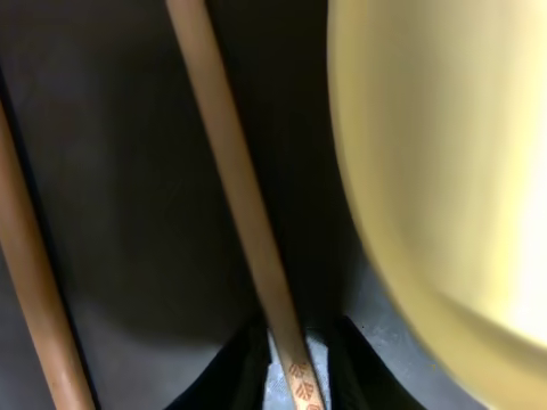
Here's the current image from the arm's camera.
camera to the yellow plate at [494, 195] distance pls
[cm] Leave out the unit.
8.3
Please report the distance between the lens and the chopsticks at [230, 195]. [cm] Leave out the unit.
8.3
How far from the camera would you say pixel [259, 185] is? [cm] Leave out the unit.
8.5
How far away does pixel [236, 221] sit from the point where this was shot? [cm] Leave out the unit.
8.4
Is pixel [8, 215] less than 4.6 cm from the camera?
nope
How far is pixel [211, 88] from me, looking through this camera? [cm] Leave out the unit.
7.7
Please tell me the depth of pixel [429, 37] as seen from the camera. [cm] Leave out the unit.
7.3
